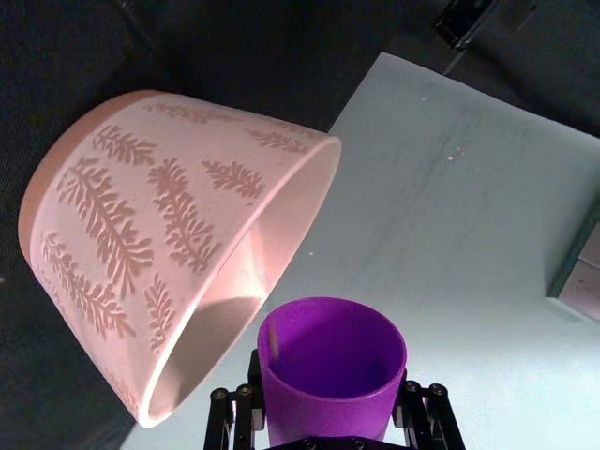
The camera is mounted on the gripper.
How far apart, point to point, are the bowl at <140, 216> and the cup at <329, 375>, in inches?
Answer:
Looks like 4.1 inches.
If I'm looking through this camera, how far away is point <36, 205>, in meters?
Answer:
The camera is 0.126 meters from point <36, 205>.
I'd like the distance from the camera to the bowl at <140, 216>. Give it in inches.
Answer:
Approximately 4.3 inches.
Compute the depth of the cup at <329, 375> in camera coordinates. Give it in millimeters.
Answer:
161 millimeters from the camera.
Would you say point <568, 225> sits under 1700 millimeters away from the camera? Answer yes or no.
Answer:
yes
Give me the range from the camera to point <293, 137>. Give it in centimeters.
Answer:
Roughly 12.6 centimeters.
